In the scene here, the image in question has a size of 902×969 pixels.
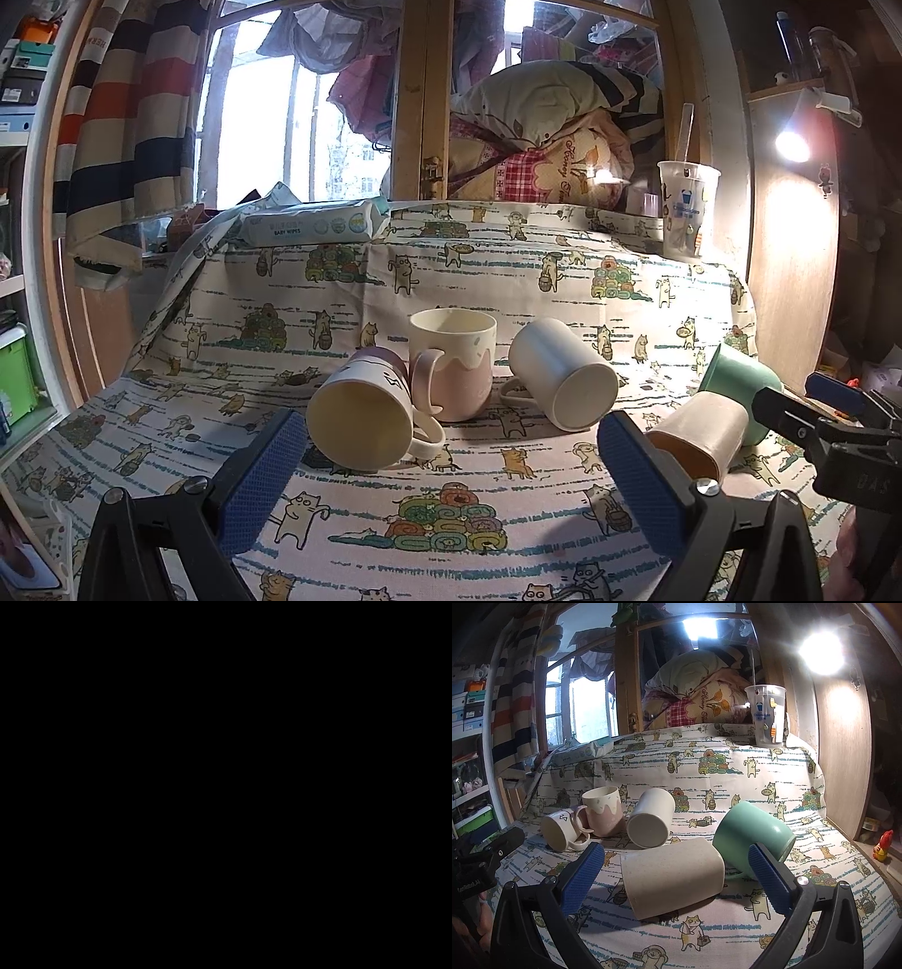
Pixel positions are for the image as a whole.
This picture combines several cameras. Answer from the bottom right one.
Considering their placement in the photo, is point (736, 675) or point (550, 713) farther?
point (550, 713)

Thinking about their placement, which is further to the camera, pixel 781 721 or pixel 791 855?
pixel 781 721

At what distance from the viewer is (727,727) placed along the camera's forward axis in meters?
0.52

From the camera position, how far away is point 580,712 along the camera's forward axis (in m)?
1.63

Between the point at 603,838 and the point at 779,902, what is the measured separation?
0.34 metres

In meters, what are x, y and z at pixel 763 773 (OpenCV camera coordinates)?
(0.213, -0.049, 0.388)

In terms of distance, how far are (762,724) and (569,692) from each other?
1539 mm

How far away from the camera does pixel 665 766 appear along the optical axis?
434mm

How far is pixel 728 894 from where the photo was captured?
181mm

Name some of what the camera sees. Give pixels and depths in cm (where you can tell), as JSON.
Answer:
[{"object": "plain white mug", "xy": [651, 818], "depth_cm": 27.1}, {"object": "pink drip-glaze mug", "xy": [603, 811], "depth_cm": 31.3}, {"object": "green mug", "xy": [754, 838], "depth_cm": 18.0}, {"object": "clear plastic drink cup", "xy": [768, 715]}, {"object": "wooden wall panel", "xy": [845, 758]}, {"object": "beige tumbler", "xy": [673, 880], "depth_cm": 14.7}]

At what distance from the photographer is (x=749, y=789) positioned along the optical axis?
0.40 meters

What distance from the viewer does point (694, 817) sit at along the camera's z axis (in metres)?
0.40

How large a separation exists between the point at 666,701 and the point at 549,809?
59.5cm

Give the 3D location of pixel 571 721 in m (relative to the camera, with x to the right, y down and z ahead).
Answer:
(-0.923, -0.629, 1.209)

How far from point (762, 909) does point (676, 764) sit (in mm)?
361

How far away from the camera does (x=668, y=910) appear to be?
152 millimetres

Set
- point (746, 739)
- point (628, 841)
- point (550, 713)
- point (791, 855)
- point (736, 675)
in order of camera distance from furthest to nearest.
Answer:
point (550, 713) > point (736, 675) > point (746, 739) > point (628, 841) > point (791, 855)

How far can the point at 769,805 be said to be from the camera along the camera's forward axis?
0.38 metres
